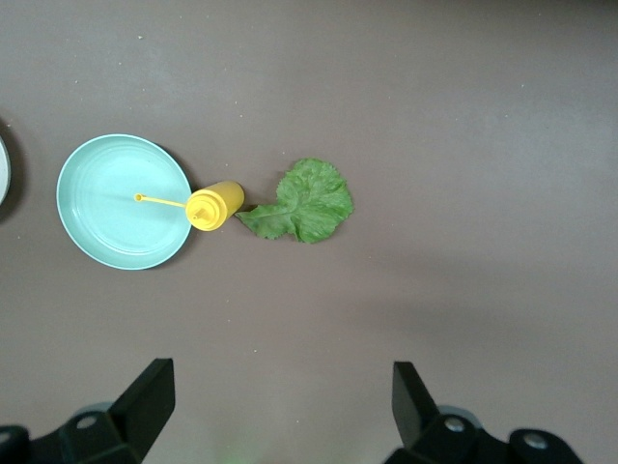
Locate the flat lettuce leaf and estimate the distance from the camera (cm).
<304, 203>, 54.9 cm
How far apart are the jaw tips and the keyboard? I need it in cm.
I can't answer that: there isn't a keyboard in the photo.
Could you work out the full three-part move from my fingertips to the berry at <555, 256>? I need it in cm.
I can't find the berry in this picture.
